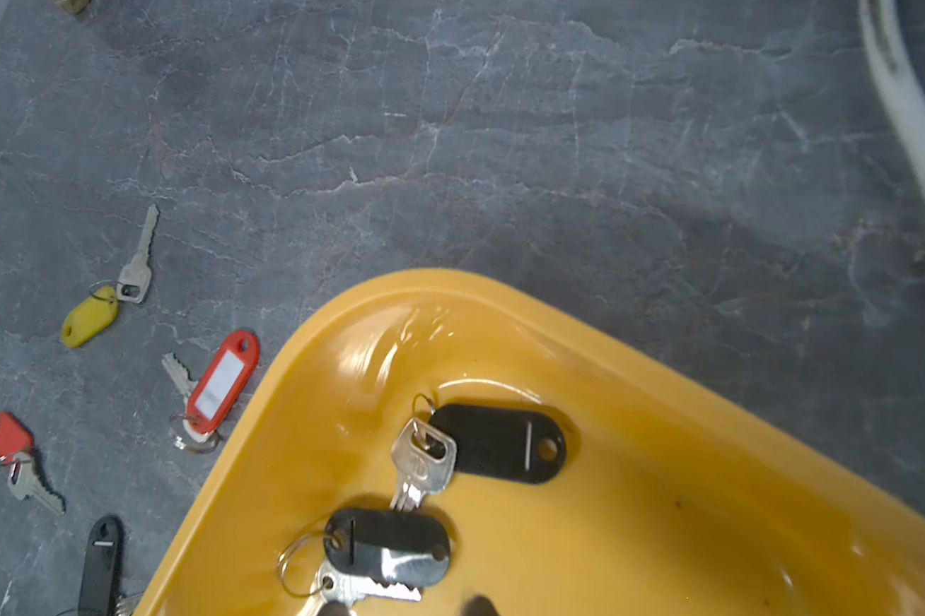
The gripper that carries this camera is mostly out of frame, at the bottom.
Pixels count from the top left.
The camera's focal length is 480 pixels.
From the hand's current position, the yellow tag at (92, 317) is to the left.
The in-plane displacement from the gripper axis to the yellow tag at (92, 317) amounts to 7.1 in left and 0.8 in down.
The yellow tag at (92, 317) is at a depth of 10.6 in.
